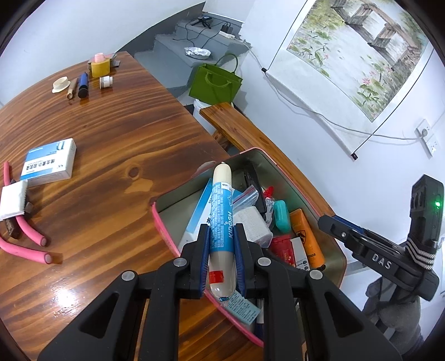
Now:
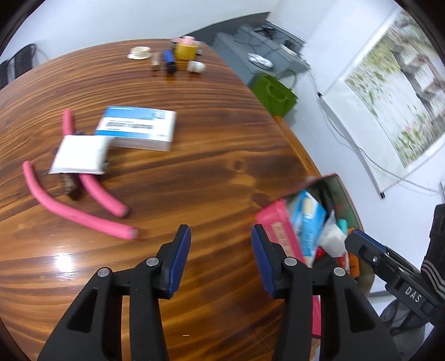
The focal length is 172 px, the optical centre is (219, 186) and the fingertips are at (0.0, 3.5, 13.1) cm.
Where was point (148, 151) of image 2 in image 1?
[57, 182]
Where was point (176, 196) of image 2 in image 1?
[78, 218]
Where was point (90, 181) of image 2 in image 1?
[20, 221]
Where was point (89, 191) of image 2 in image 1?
[24, 229]
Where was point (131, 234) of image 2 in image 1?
[46, 259]
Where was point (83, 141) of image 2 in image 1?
[11, 189]
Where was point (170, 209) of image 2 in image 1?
[75, 232]
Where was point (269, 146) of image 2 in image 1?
[175, 139]
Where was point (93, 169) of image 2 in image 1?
[18, 211]
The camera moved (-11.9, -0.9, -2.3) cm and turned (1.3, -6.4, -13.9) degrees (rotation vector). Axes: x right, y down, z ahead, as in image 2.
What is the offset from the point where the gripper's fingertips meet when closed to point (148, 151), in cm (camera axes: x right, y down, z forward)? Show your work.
In image 1: (57, 182)
Lens distortion: too large to triangulate
Depth ~ 22.4 cm
Right of the camera ~ -10.0 cm
Down from the camera ~ -5.0 cm
From the fingertips = (right, down, depth) - fingertips = (-10.0, -5.0, 22.4) - (0.0, 3.5, 13.1) = (-10.0, -8.5, 9.3) cm
Between the fingers? no
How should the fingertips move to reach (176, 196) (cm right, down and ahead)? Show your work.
In image 1: (78, 218)
Lens distortion: too large to triangulate
Depth ~ 21.0 cm
Right of the camera = (x - centre x) * depth / focal length = (176 - 219) * 21.0 / 172 = -5.2 cm
Down from the camera = (y - centre y) * depth / focal length = (196 - 186) * 21.0 / 172 = 1.2 cm
From the fingertips = (right, down, depth) - fingertips = (-5.2, 1.2, 21.0) - (0.0, 3.5, 13.1) = (-5.2, -2.3, 7.9) cm
Between the fingers? no
